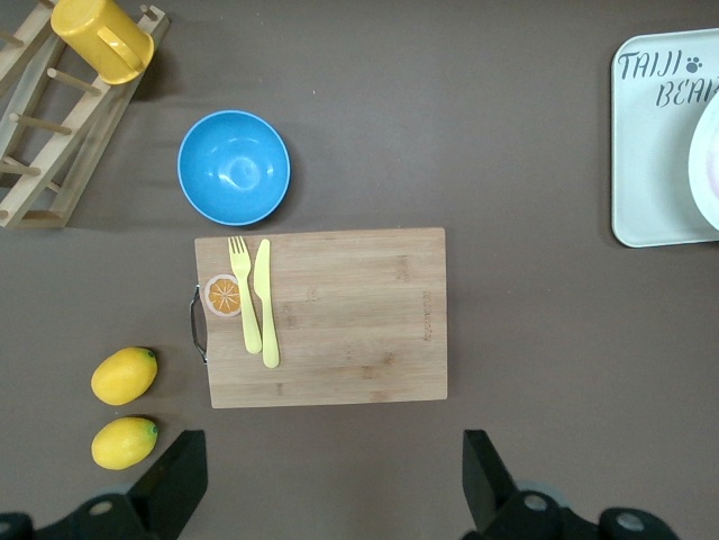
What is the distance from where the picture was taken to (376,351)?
592mm

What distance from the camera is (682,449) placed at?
62.7 cm

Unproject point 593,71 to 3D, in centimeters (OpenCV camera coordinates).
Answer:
(29.8, -26.2, 55.7)

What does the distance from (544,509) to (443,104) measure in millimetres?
540

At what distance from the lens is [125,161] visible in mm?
569

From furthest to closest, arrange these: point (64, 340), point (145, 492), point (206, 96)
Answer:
point (64, 340), point (206, 96), point (145, 492)

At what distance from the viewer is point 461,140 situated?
56.8 centimetres

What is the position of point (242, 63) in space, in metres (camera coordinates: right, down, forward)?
(-0.154, -0.270, 0.552)

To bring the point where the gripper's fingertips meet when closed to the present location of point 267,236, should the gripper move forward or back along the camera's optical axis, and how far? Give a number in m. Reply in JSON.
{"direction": "forward", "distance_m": 0.406}

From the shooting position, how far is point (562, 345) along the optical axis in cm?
60.6

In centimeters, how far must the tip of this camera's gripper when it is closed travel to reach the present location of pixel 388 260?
42.0

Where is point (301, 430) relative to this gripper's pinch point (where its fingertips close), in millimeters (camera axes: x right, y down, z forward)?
(-78, 160, 458)

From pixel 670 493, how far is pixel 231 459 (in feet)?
2.12

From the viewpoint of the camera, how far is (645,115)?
564 mm

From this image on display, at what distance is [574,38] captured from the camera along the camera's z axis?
55.1cm

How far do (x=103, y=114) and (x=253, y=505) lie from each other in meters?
0.57

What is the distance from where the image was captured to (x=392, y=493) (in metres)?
0.64

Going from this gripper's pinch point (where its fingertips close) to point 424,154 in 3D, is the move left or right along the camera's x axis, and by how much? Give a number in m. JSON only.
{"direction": "right", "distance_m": 0.090}

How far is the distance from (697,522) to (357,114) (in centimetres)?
76.7

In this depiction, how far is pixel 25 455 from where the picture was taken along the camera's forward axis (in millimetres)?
624

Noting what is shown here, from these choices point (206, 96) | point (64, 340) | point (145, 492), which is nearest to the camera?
point (145, 492)

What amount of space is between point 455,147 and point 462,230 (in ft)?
0.35

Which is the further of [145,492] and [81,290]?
[81,290]

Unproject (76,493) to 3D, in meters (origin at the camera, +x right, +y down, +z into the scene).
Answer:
(-0.419, 0.320, 0.633)

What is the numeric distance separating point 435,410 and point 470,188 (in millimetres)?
312

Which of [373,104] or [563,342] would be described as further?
[563,342]

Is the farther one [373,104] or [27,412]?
[27,412]
